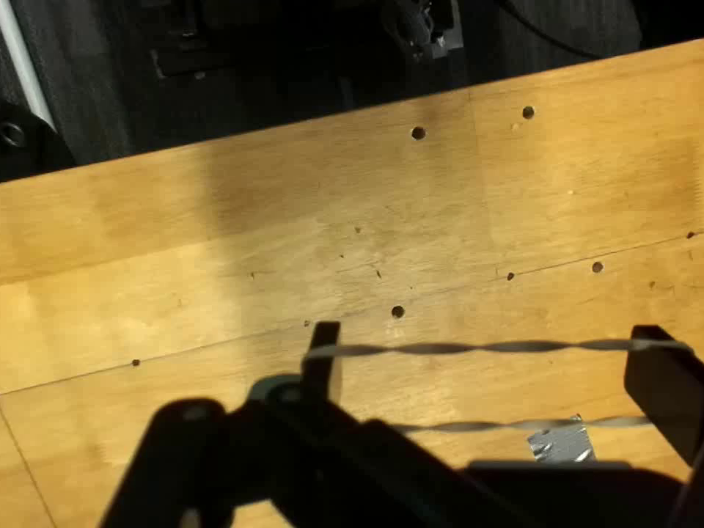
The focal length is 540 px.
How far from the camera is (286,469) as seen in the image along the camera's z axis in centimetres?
11.3

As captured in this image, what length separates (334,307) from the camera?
0.406 metres

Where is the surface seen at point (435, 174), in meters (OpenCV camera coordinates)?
(0.061, -0.064, 0.385)

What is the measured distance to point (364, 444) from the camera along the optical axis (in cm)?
9.1

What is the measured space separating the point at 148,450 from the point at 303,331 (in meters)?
0.313

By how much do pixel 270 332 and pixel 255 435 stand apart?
302mm

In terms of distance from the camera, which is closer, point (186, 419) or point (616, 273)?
point (186, 419)

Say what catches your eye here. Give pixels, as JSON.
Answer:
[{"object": "rubber band", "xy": [529, 347]}]

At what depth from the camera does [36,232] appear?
1.264 ft

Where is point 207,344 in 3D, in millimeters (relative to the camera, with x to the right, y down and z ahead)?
(-107, 60, 410)

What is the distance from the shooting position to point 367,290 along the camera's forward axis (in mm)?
404

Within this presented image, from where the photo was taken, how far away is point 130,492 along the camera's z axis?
0.088m

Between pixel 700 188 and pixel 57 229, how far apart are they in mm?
470

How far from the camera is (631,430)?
0.443m

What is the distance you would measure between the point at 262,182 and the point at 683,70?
0.310 meters

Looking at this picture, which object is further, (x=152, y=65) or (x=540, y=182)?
(x=152, y=65)

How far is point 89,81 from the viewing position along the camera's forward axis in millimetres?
1136

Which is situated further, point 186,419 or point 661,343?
point 661,343
